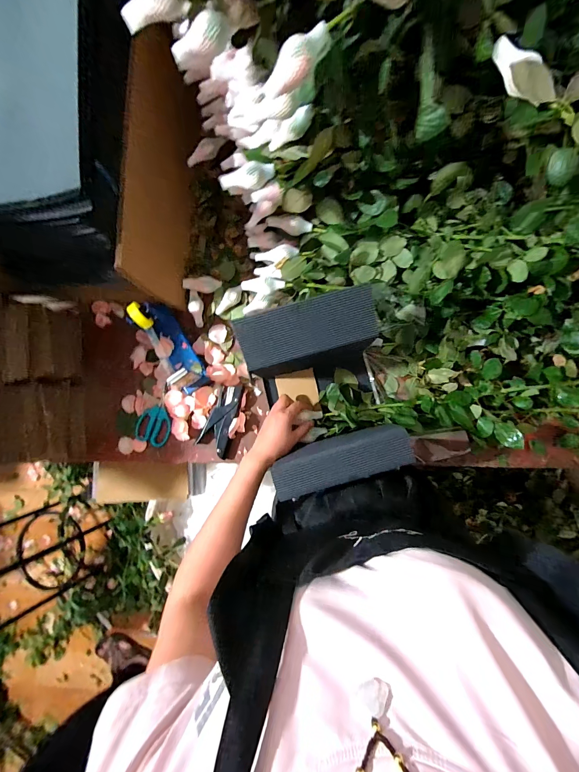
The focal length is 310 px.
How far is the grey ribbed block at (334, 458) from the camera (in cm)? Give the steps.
Opposite edges: (272, 479), (411, 438)
True size ≈ 22.3 cm
Size in pixels = √((411 − 272)² + (479 − 438)²) = 145 px
Distance from the camera = focal length × true size / size in pixels = 310 × 22.3 / 145 = 47.7 cm
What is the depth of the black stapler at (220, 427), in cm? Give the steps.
Opposite edges: (241, 385), (220, 459)
True size ≈ 16.6 cm
Size in pixels = √((241 − 220)² + (459 − 385)²) = 77 px
Distance from the camera = focal length × true size / size in pixels = 310 × 16.6 / 77 = 66.8 cm
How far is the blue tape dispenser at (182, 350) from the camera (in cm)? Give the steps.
Opposite edges: (134, 302), (191, 394)
True size ≈ 21.8 cm
Size in pixels = √((191 − 134)² + (394 − 302)²) = 108 px
Distance from the camera = focal length × true size / size in pixels = 310 × 21.8 / 108 = 62.6 cm
